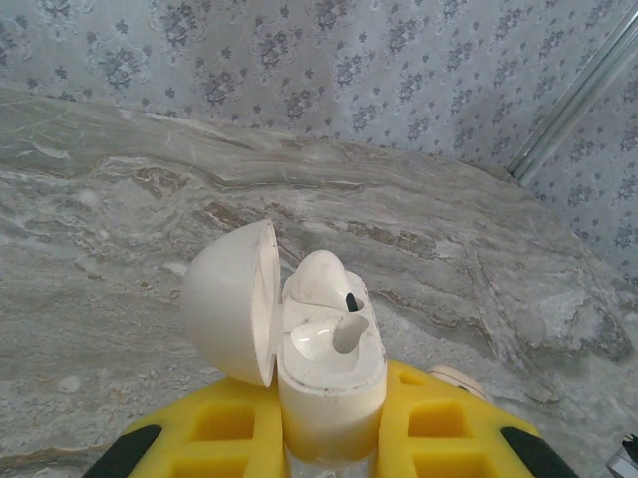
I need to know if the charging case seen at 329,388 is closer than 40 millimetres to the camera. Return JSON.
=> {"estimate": false}
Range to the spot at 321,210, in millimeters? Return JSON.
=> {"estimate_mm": 453}
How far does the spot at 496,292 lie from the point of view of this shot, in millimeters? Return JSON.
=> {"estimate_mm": 468}
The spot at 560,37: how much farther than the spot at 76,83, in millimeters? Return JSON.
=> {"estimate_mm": 210}
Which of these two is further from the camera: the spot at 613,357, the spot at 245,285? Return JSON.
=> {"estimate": "spot at 613,357"}
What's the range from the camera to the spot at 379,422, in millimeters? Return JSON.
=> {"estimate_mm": 69}
